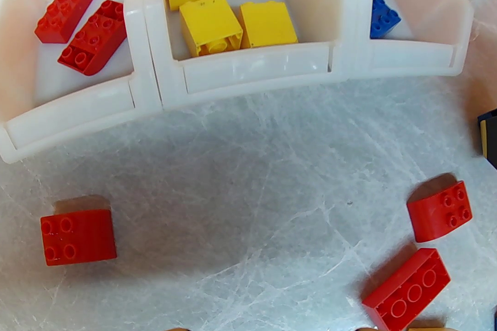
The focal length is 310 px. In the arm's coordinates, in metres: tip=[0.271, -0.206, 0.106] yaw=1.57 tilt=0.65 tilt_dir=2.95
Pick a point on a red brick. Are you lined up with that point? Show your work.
Red brick: at (78, 238)
Spot straight below the gripper: (226, 282)
Offset right in the image ~ -0.093 m
Offset up in the image ~ 0.025 m
Image right, in the arm's axes = (cos(yaw), sin(yaw)) = (cos(1.57), sin(1.57)) = (0.001, 1.000)
Image up, in the arm's axes = (-sin(yaw), cos(yaw)) = (-1.000, 0.001)
Move = offset right * image right + offset up * image up = -0.093 * (0.001, 1.000) + 0.025 * (-1.000, 0.001) = (-0.025, -0.093) m
New position = tip + move = (0.271, -0.206) + (-0.025, -0.093) = (0.246, -0.299) m
Distance to move = sqrt((-0.025)**2 + (-0.093)**2) = 0.096 m
Lined up (within 0.02 m)? 0.096 >= 0.02, so no
